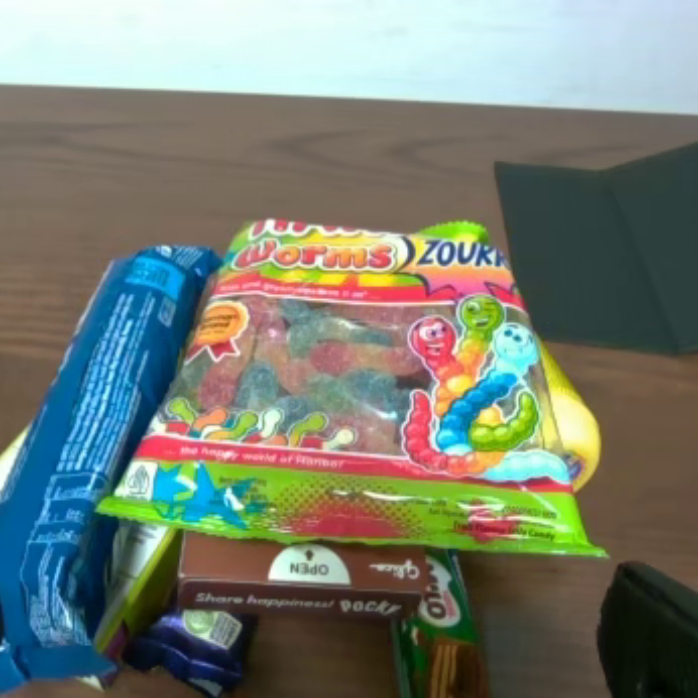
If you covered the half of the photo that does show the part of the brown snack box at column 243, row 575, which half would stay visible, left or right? right
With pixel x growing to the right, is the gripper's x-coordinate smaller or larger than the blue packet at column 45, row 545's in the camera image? larger
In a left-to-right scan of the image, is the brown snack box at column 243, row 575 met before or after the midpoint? before
